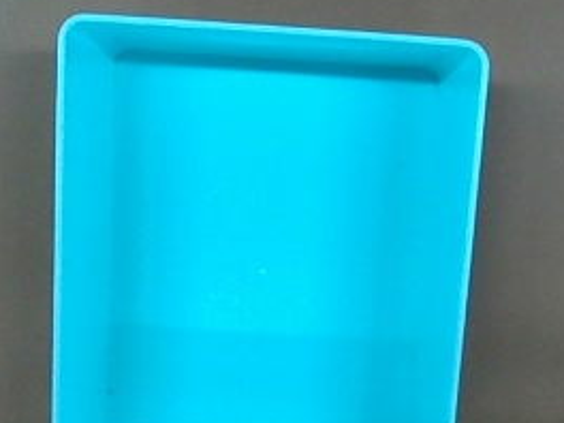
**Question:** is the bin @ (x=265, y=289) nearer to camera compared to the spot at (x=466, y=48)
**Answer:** no

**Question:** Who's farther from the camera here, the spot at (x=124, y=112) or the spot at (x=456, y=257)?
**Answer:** spot at (x=124, y=112)

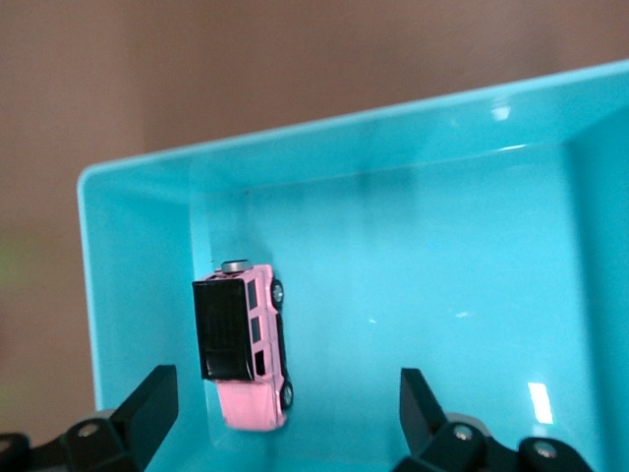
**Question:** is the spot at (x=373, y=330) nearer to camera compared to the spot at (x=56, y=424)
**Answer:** yes

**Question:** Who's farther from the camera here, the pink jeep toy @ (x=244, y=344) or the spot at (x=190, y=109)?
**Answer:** spot at (x=190, y=109)

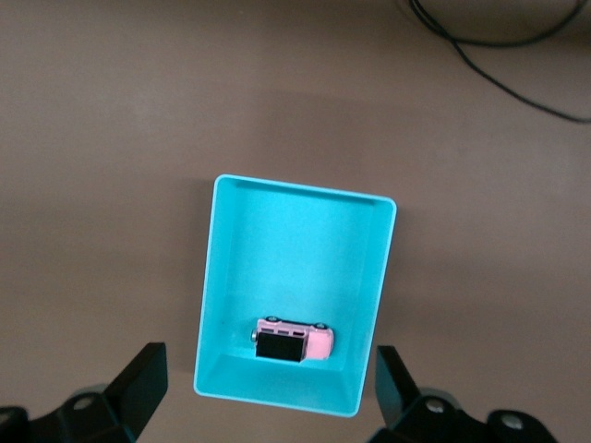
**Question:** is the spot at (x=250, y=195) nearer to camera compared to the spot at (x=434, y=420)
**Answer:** no

